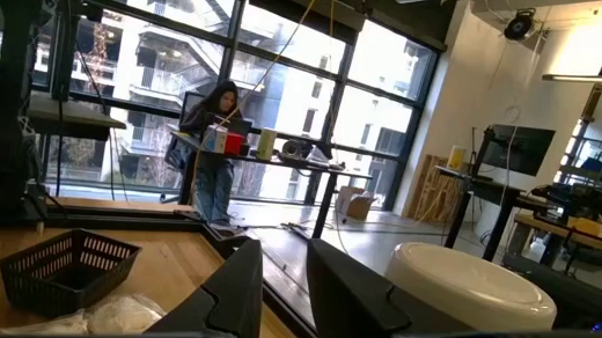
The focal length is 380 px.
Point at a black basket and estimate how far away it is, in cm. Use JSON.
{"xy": [63, 273], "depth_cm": 52.5}
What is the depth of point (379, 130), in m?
4.673
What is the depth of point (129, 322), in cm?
42.5
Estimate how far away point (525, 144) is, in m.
2.803
